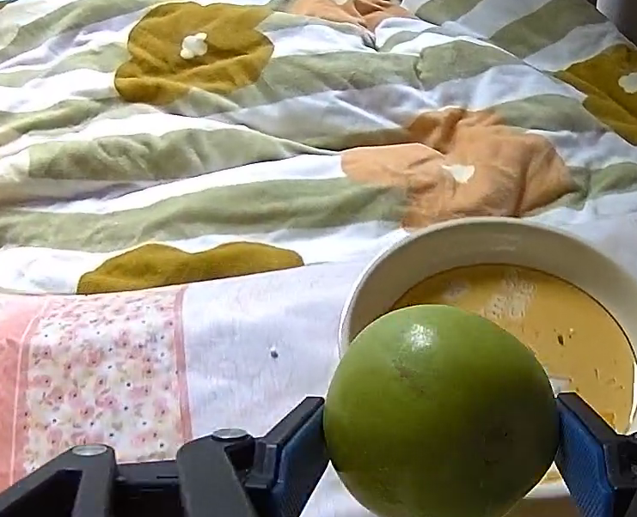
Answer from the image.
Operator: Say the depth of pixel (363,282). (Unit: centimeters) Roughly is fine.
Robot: 38 cm, roughly.
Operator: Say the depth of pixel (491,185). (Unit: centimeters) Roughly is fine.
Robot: 76 cm.
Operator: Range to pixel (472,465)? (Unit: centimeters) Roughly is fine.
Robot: The camera is 12 cm from pixel (472,465).
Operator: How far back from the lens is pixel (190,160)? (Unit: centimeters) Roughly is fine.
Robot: Around 83 cm.
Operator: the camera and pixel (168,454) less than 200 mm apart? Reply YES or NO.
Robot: NO
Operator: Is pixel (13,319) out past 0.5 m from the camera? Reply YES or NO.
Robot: NO
